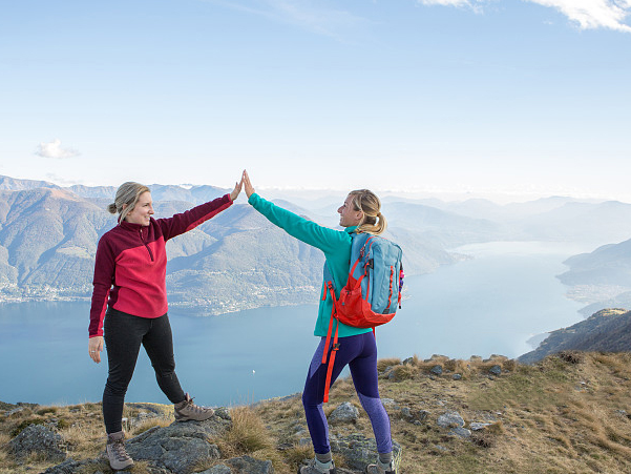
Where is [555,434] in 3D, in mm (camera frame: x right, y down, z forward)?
(3303, 2726, 5700)

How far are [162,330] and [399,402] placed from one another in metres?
4.49

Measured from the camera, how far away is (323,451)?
3672 mm

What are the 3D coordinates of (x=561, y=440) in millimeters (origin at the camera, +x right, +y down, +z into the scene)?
(3295, 2746, 5567)

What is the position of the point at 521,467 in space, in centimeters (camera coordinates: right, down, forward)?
(235, 264, 474)

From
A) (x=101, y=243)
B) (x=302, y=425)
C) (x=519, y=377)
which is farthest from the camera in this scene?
(x=519, y=377)

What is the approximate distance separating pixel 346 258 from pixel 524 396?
583 centimetres

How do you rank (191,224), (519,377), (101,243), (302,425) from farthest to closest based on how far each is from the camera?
(519,377), (302,425), (191,224), (101,243)

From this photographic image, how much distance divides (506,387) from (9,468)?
25.6ft

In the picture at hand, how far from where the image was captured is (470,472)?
4589 millimetres

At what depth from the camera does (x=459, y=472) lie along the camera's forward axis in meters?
4.58

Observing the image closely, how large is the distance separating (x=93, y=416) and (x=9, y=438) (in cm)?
171

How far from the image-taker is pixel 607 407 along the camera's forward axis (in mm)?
6940

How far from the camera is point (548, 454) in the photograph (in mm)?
5123

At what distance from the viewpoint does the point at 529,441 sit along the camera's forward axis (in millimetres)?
5449

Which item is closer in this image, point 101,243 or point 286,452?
point 101,243

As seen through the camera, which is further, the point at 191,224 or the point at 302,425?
the point at 302,425

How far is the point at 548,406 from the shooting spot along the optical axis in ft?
22.5

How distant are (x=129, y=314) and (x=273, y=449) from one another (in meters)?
2.20

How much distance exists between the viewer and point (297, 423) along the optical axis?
5.95 m

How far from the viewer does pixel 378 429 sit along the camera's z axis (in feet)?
11.9

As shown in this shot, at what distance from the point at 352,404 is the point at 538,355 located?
85703mm

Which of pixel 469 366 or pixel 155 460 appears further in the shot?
pixel 469 366
